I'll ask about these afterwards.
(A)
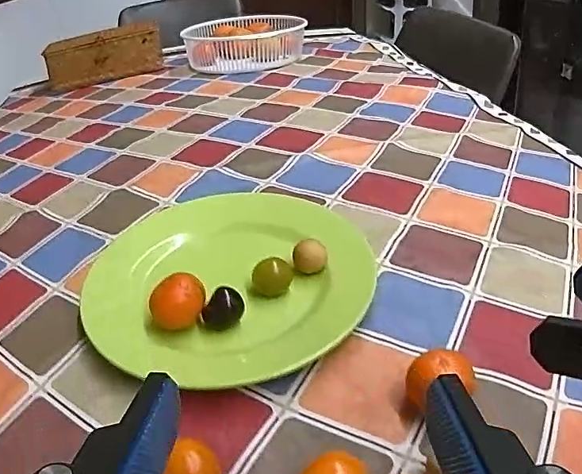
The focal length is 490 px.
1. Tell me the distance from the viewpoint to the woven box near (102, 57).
91.6 cm.
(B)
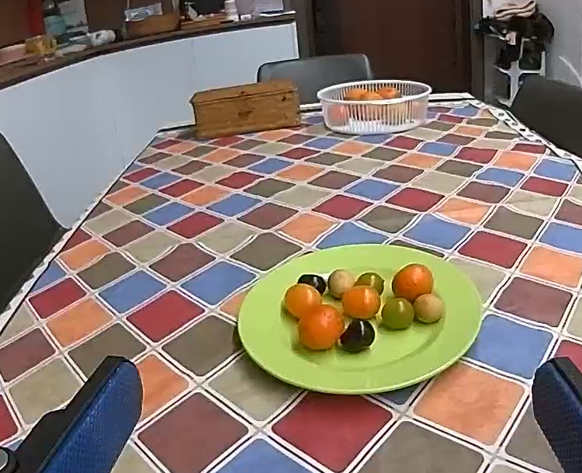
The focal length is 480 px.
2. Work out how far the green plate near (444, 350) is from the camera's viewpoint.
35.9 cm.
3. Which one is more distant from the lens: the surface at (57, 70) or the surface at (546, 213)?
The surface at (57, 70).
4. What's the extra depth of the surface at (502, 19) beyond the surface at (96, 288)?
144.1 cm.
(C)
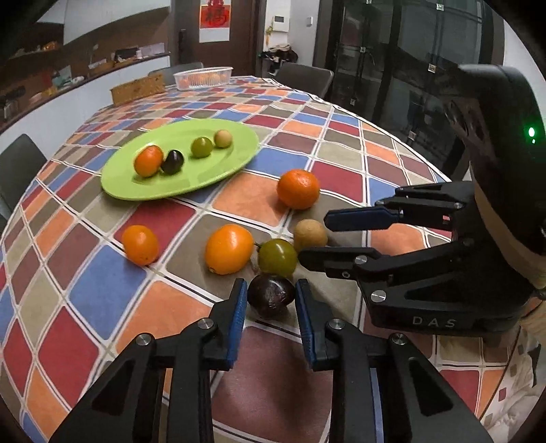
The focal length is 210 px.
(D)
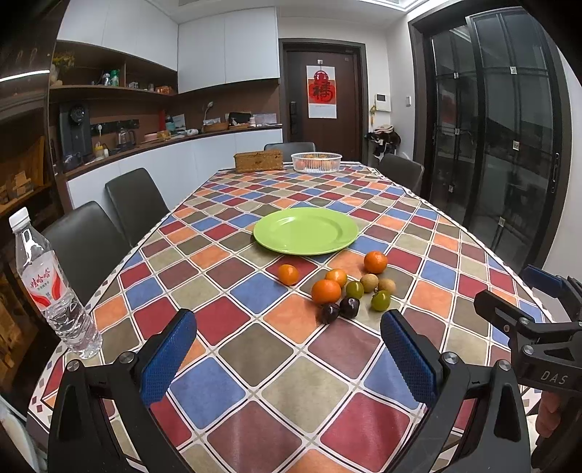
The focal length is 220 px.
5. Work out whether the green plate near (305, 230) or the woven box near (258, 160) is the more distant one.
The woven box.
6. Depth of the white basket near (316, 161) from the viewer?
101.3 cm.
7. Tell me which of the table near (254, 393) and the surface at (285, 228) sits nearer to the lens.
The table near (254, 393).
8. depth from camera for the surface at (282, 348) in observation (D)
24.4 cm.
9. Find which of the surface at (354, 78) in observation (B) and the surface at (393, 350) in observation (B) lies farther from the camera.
The surface at (354, 78) in observation (B).
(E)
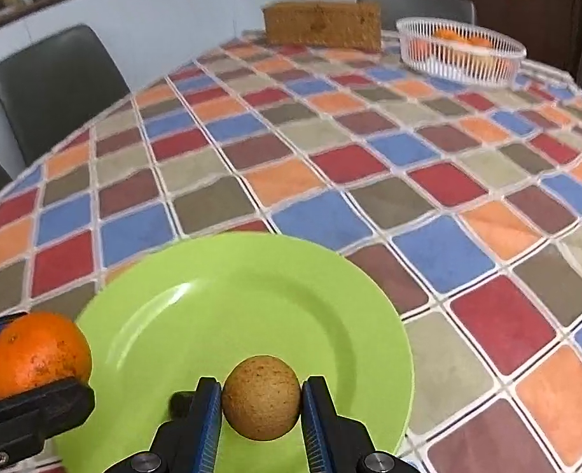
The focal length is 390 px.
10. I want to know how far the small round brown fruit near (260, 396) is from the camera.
10.7 cm.
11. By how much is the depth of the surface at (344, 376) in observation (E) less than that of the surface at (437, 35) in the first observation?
65.0 cm.
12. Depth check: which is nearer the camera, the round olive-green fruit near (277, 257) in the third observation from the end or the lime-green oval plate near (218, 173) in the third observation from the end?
The round olive-green fruit.
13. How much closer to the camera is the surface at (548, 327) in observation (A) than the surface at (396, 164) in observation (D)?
79.1 cm.
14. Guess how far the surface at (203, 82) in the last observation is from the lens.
65.9 cm.
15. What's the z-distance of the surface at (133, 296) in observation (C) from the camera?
12.7 cm.
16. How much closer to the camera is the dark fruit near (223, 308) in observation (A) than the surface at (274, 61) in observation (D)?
123.0 cm.
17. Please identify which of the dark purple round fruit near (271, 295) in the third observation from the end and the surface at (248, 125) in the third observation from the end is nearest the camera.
The dark purple round fruit near (271, 295) in the third observation from the end.
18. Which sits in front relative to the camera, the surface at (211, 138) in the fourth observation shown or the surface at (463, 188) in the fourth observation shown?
The surface at (463, 188) in the fourth observation shown.
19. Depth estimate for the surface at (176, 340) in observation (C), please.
7.1 cm.
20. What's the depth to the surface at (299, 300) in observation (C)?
10.7 cm.
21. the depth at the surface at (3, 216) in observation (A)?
49.3 cm.
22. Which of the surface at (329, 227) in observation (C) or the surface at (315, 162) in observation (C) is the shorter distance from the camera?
The surface at (329, 227) in observation (C).
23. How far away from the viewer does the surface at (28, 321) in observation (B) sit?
50.0 cm.
